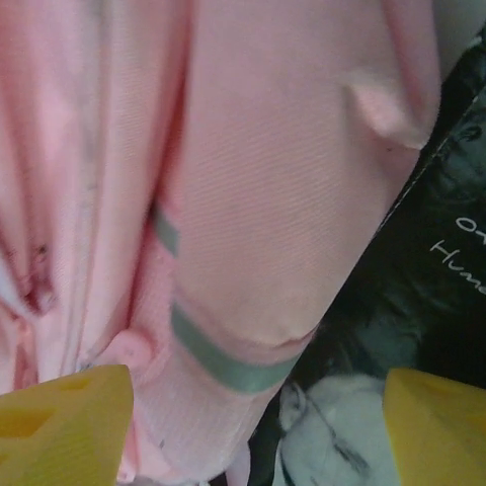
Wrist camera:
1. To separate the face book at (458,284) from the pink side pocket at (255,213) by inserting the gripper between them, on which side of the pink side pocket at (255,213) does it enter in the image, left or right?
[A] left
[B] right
B
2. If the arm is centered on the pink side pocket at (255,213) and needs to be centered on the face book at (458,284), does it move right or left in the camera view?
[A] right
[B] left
A
